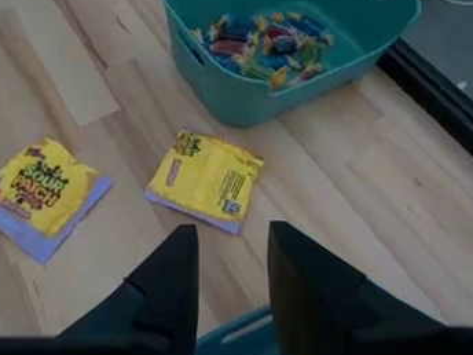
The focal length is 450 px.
Measure the width of the packet at (205, 176) from the image. ~7.6cm
Could you estimate how far the packet at (205, 176) is from the camera? ~36.0cm
